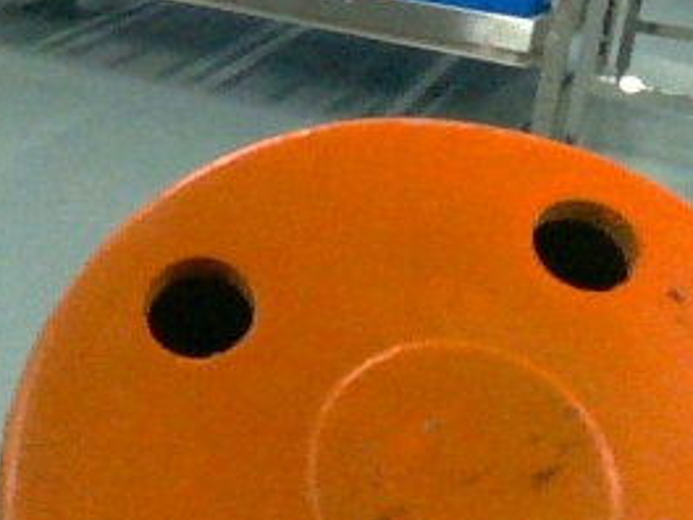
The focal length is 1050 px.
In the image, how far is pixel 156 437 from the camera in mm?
77

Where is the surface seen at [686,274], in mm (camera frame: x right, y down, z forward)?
(27, 1, 88)

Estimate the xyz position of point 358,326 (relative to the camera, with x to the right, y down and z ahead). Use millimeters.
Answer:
(1, 5, 82)

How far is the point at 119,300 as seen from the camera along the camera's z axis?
0.081 meters

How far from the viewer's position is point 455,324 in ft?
0.274

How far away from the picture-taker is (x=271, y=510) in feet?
0.247

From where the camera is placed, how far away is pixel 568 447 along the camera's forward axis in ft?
0.261

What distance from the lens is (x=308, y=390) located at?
0.263 ft

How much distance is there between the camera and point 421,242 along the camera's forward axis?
86mm

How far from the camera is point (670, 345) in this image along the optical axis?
0.278 feet

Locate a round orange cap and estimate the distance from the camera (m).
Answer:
[471,495], 0.076 m
